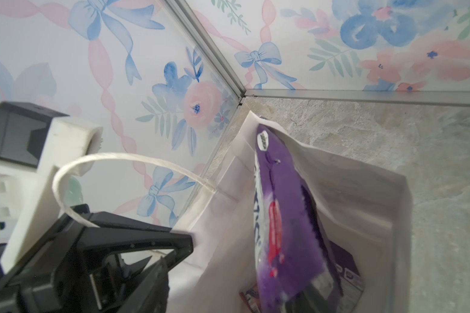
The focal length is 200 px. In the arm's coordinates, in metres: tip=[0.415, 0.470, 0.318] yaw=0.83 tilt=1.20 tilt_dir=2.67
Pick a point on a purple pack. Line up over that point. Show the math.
Purple pack: at (294, 258)
Where the gripper would land: (339, 304)
Error right in the picture ≈ 0.036 m (measured in the arm's xy plane; from this camera angle, the point appears left of the landing spot)
Error up in the picture ≈ 0.001 m
Picture right, in the arm's axes = (cos(yaw), sin(yaw)) = (cos(0.83), sin(0.83)) = (0.675, 0.738)
Picture up, in the arm's axes = (-sin(yaw), cos(yaw)) = (-0.738, 0.675)
Move = error right × picture right + error up × picture up = 0.036 × (0.675, 0.738) + 0.001 × (-0.738, 0.675) = (0.024, 0.027) m
Goal = tip + move = (0.415, 0.470) + (0.024, 0.027) = (0.439, 0.497) m
Length of the move = √(0.024² + 0.027²) = 0.036 m
Lined up before moving (within 0.02 m)? 0.036 ≥ 0.02, so no
